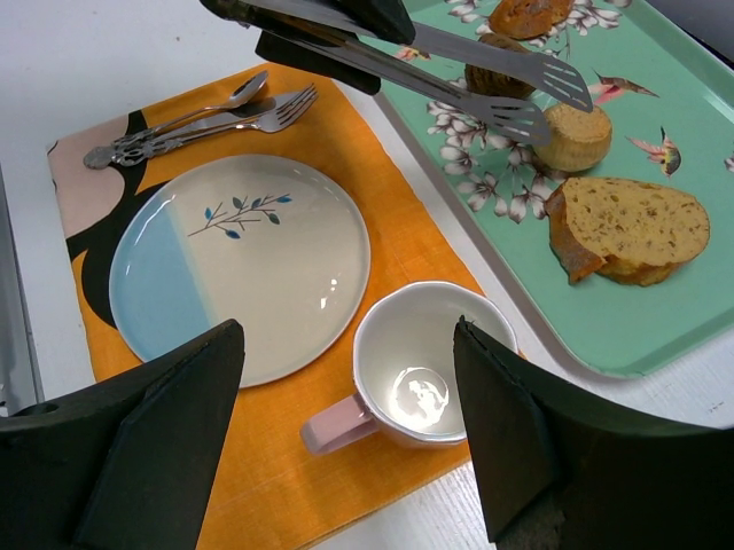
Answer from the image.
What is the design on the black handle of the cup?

The handle of the cup is pink rather than black, and no design is visible on it.

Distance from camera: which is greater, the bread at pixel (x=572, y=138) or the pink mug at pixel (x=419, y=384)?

the bread

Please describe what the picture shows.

A place setting with a plate, a cup and cutlery lies on a cloth beside a floral tray of baked goods, with a pair of tongs held above the tray and dark gripper fingers in the foreground.

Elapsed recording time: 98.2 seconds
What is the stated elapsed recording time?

98.2 seconds

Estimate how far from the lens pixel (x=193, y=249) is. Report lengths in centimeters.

approx. 37.1 centimeters

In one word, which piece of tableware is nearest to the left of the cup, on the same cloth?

Plate

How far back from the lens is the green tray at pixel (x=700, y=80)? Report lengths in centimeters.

approx. 44.4 centimeters

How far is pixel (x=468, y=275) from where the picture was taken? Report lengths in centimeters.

approx. 35.6 centimeters

